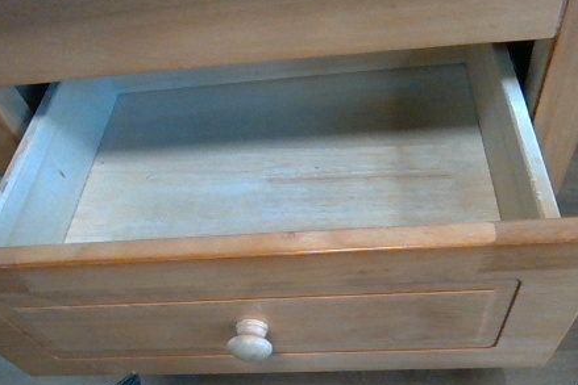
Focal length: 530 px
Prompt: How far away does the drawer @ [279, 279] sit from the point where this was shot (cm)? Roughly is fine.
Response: I'd say 26cm.

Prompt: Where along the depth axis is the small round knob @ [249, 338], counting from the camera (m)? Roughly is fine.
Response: About 0.30m.

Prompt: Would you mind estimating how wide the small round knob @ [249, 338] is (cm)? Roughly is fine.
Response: I'd say 2cm.

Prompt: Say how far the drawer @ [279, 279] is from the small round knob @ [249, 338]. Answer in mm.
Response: ~53mm

